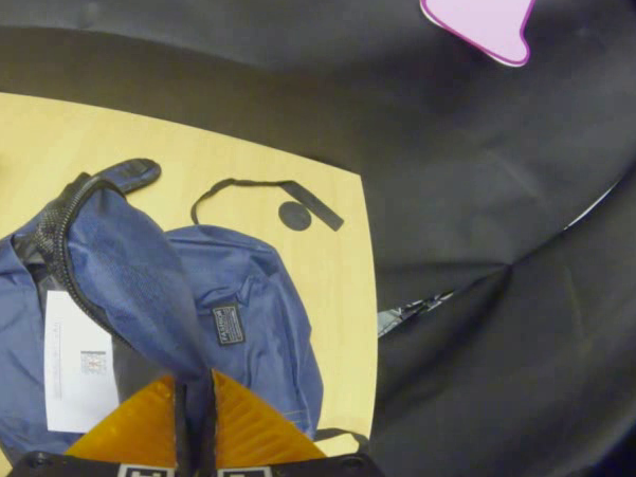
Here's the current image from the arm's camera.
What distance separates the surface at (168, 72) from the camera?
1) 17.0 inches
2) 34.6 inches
1
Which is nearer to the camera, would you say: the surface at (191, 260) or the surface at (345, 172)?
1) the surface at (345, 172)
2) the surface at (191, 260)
2
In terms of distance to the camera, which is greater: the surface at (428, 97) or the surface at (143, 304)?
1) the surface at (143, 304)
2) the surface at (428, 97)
2
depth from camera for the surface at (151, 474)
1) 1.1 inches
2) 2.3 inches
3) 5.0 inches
2
